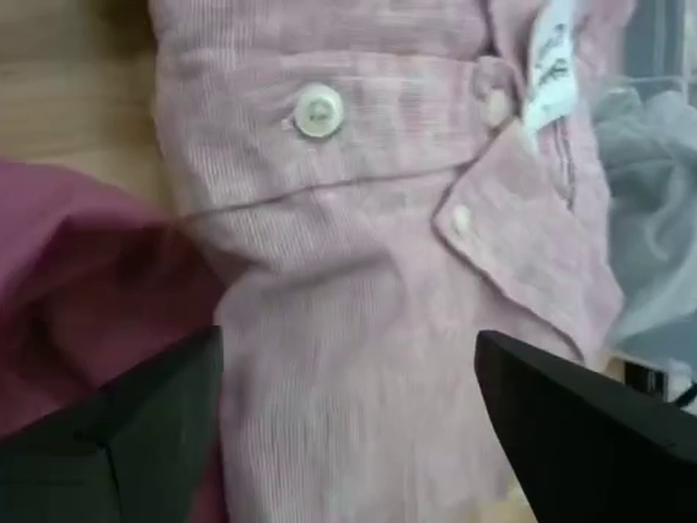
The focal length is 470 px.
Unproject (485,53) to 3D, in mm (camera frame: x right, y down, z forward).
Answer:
(44, -68, 157)

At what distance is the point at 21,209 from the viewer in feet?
0.26

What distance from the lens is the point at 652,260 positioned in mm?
281

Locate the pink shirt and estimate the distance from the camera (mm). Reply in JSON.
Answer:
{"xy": [423, 291], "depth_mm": 141}

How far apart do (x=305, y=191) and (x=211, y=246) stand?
0.03 metres

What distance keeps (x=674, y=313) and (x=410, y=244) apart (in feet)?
0.74

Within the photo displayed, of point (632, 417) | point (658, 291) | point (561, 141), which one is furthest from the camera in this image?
point (658, 291)

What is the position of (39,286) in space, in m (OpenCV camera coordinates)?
(-0.066, 0.005, 0.094)

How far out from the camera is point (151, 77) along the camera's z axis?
0.13 m

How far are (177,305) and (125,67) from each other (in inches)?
2.66

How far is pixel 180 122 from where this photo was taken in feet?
0.35

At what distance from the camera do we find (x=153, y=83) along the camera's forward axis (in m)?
0.13

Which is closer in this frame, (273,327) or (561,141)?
(273,327)

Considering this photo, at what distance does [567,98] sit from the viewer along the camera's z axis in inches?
7.40

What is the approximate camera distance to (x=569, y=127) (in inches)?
7.94

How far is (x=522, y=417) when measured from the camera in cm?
9.1

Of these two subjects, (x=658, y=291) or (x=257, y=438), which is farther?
(x=658, y=291)

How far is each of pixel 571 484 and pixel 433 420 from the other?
0.231ft
